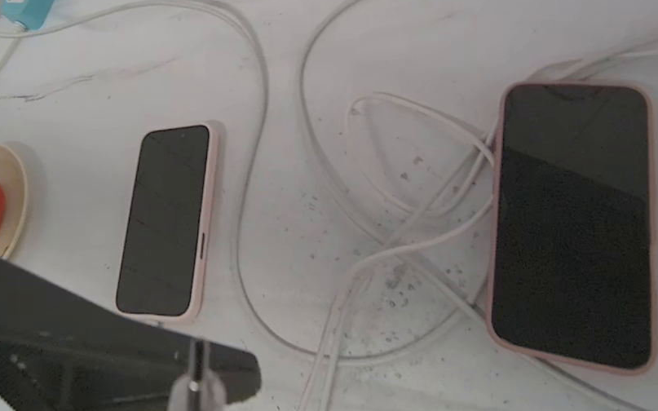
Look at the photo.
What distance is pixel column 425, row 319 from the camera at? The distance between the lens and pixel column 425, row 319 is 14.3 inches.
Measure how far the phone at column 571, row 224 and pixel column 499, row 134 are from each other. The segment joining the phone at column 571, row 224 and pixel column 499, row 134 has a length of 2.4 inches.
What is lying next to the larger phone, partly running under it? White cables are next to the larger phone and run partly under it.
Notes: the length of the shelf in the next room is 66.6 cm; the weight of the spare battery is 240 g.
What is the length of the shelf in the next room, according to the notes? The shelf in the next room is 66.6 cm long.
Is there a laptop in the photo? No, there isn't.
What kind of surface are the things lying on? A whitish, marble-like surface
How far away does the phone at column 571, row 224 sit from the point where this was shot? Along the camera's viewing axis, the phone at column 571, row 224 is 13.6 inches out.
